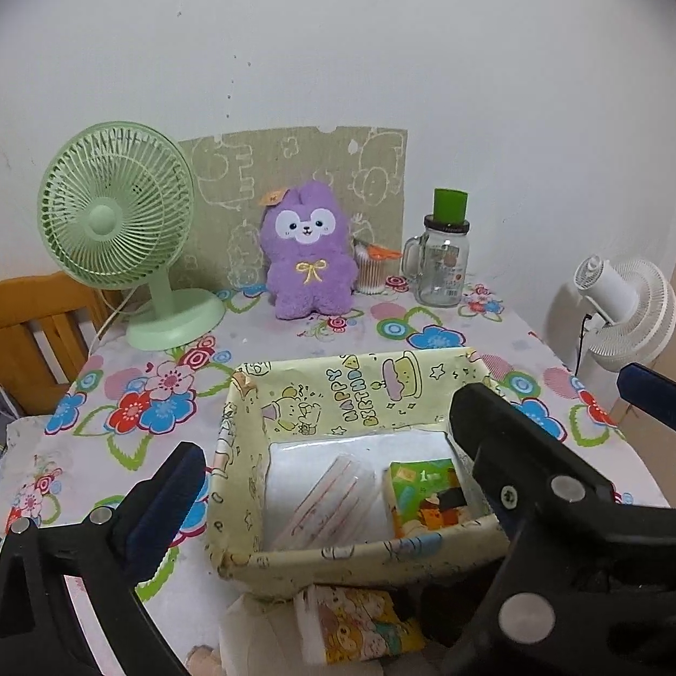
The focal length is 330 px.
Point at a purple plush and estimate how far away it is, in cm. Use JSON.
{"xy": [305, 232], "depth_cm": 46.6}
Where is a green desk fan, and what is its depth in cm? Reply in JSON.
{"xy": [116, 196], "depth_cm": 27.0}
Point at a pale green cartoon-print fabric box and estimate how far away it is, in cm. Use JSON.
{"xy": [362, 393], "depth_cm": 26.8}
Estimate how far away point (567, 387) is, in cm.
35.8
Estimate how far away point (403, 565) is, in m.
0.146
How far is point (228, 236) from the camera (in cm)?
54.2
